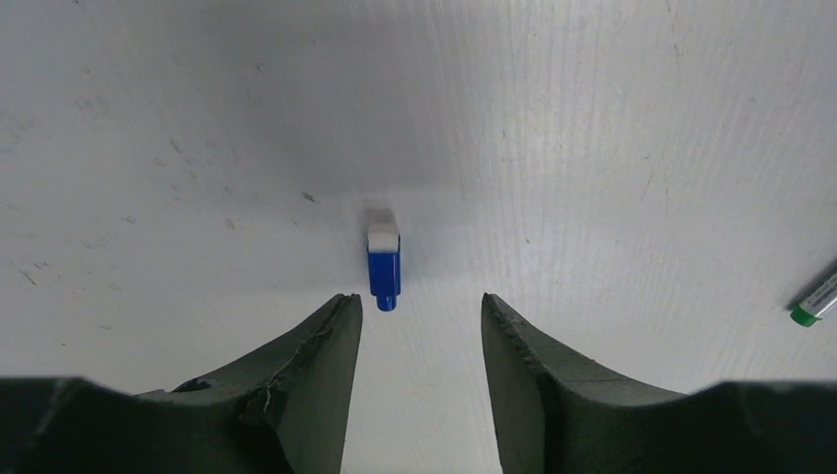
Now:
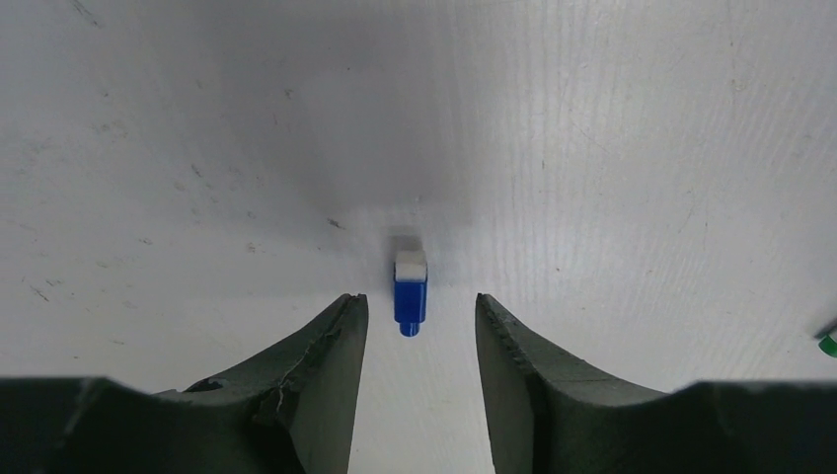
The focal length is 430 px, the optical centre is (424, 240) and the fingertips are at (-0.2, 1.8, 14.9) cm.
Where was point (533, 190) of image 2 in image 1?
[497, 159]
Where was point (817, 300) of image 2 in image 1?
[785, 269]
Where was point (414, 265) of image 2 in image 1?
[385, 235]
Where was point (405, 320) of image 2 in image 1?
[381, 293]
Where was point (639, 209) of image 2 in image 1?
[599, 177]
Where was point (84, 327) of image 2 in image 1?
[71, 312]
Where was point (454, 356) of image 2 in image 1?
[435, 335]
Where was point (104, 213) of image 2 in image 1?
[88, 192]
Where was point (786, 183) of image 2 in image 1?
[738, 145]
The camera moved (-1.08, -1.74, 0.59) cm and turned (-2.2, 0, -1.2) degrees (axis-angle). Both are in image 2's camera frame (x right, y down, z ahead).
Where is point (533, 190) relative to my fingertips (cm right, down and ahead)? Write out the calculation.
Match in image 1: (497, 159)
Lens distortion: small
With the camera's turn undone = (497, 159) rotated by (2.2, 0, 1.2) degrees = (499, 143)
Shift in y = 143 - 190 = -47 px
Pixels from centre = 143 - 240 = -97 px
Depth = (focal length * move down - pixels from centre * move ahead) / shift = (430 * (-1.74) - (-97) * 0.59) / (-47) = (-748.2 - (-57.23)) / (-47) = -690.97 / (-47) = 14.7 cm
Right of the camera = (x - centre x) * depth / focal length = (533 - 424) * 14.7 / 430 = 3.7 cm
Down from the camera = (y - centre y) * depth / focal length = (190 - 240) * 14.7 / 430 = -1.7 cm
From the fingertips = (right, down, depth) - fingertips = (3.7, -1.7, 14.7) - (-0.2, 1.8, 14.9) = (3.9, -3.5, -0.2) cm
Between the fingers? no
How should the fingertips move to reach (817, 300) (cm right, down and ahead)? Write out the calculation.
Match in image 1: (785, 269)
Lens distortion: small
With the camera's turn undone = (785, 269) rotated by (2.2, 0, 1.2) degrees = (784, 260)
Shift in y = 260 - 300 = -40 px
Pixels from centre = 260 - 240 = 20 px
Depth = (focal length * move down - pixels from centre * move ahead) / shift = (430 * (-1.74) - 20 * 0.59) / (-40) = (-748.2 - 11.8) / (-40) = -760 / (-40) = 19.0 cm
Right of the camera ≈ 17.7 cm
Down from the camera ≈ 2.7 cm
From the fingertips = (right, down, depth) - fingertips = (17.7, 2.7, 19.0) - (-0.2, 1.8, 14.9) = (17.9, 0.9, 4.1) cm
Between the fingers? no
